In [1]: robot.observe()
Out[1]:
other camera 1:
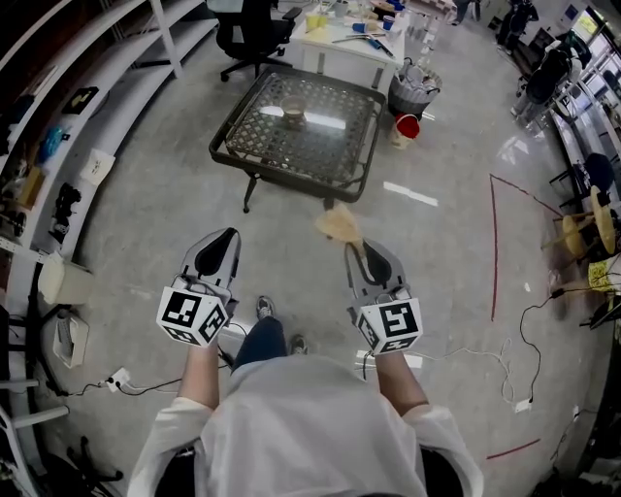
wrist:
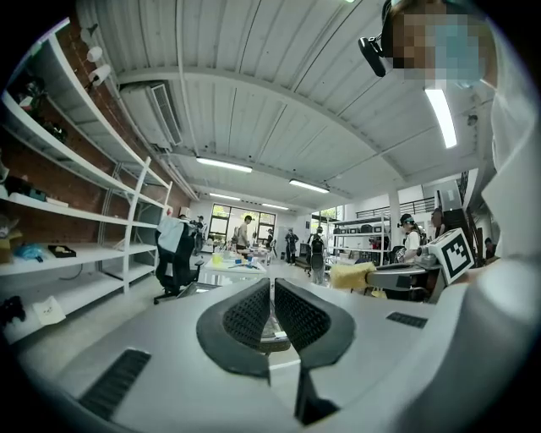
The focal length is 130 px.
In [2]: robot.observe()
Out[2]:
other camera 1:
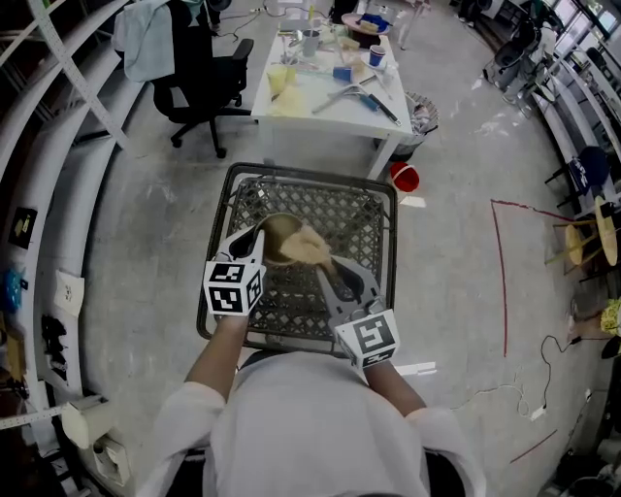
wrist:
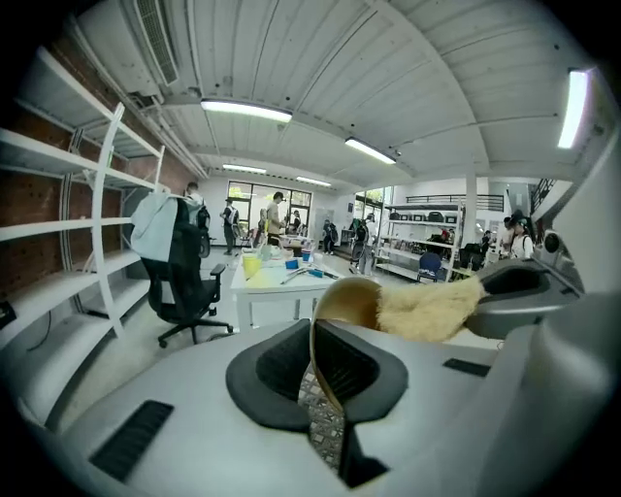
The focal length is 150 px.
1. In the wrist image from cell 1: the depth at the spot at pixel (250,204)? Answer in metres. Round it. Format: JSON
{"result_m": 5.2}
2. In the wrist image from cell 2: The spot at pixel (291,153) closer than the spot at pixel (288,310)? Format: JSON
{"result": false}
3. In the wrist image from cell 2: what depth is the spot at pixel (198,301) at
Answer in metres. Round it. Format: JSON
{"result_m": 0.8}
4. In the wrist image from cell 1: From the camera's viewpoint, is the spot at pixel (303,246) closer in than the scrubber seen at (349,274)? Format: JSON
{"result": false}
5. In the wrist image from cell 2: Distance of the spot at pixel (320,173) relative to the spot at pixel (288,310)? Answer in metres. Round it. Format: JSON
{"result_m": 3.9}
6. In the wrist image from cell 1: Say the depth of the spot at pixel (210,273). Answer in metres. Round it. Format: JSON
{"result_m": 1.1}
